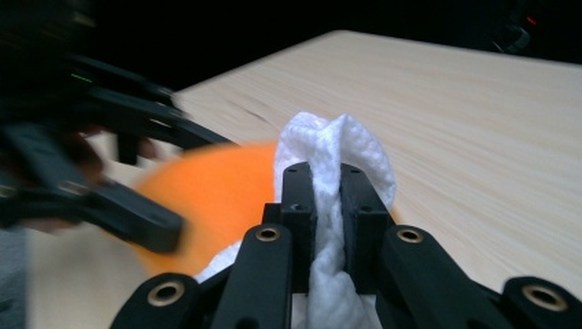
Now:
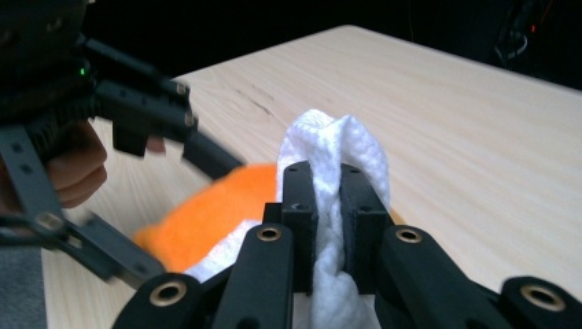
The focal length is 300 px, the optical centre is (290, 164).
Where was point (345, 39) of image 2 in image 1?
[338, 44]
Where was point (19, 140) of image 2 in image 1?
moved
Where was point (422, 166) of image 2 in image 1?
[424, 156]
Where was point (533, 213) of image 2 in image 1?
[551, 192]
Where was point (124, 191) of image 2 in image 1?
hidden
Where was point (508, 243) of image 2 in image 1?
[527, 226]
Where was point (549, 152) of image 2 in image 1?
[561, 129]
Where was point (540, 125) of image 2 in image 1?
[547, 103]
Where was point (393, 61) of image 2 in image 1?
[387, 58]
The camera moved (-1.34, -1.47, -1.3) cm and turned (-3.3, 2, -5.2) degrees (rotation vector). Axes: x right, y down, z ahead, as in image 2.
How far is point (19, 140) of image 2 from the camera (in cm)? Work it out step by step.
In image 1: it moved, so can't triangulate
Depth: about 11.8 cm
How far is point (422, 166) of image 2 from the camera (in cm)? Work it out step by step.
In image 1: (424, 156)
Lens distortion: small
With the camera's turn undone = (424, 156) rotated by (3.3, -2, 5.2) degrees = (413, 151)
Parallax in y = 151 - 166 = -15 px
Pixels from centre = 151 - 164 = -13 px
Depth = (focal length * move down - pixels from centre * move ahead) / parallax = (300 * (-1.47) - (-13) * (-1.3)) / (-15) = (-441 - 16.9) / (-15) = -457.9 / (-15) = 30.5 cm
